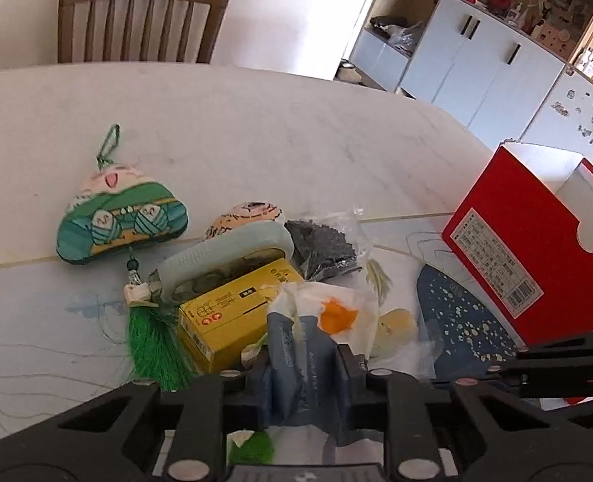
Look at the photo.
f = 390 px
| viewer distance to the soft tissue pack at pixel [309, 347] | 13 cm |
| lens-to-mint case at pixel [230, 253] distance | 20 cm |
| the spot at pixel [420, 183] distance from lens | 42 cm |
